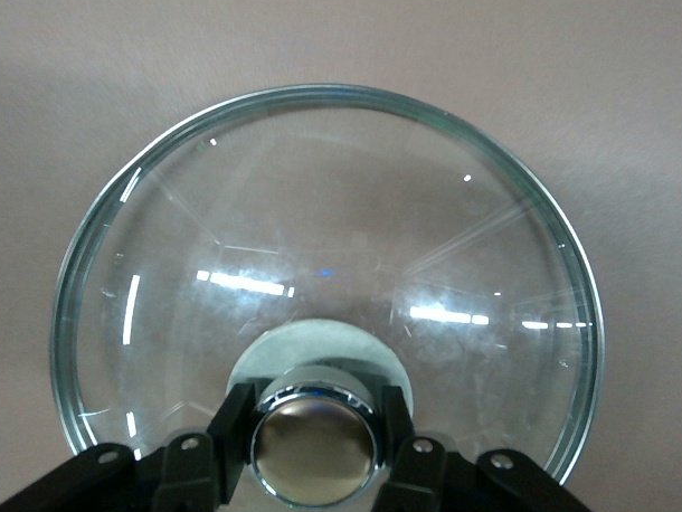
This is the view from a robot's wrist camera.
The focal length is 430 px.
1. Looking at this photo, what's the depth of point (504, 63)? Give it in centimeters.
17.8 centimeters
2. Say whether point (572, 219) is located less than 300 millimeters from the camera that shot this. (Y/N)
Y
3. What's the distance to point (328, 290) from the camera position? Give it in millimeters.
194 millimeters
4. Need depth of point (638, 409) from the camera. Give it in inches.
8.2 inches
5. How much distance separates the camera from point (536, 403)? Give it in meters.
0.201 meters
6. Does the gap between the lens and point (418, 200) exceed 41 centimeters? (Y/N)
N
